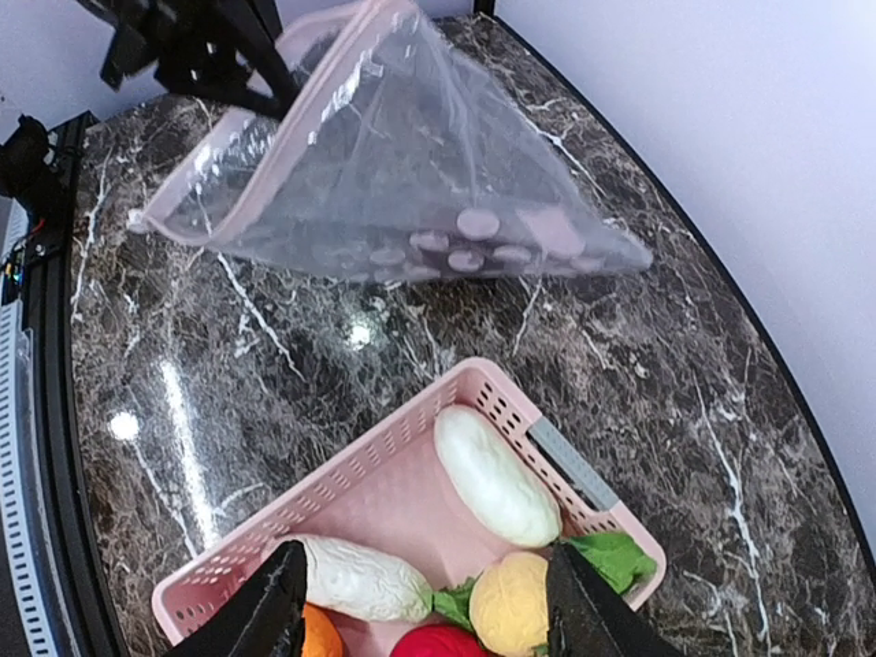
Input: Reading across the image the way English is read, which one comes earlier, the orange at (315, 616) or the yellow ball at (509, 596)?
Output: the orange
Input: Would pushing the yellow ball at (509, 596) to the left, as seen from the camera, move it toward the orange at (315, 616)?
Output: yes
